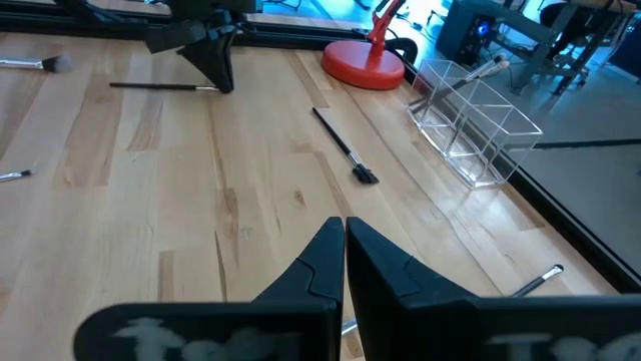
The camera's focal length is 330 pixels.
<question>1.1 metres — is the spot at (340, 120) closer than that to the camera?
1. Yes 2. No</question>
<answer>1</answer>
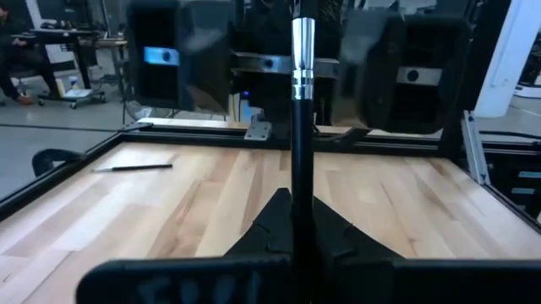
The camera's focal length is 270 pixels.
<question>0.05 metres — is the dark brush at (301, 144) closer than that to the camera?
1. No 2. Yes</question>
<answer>1</answer>
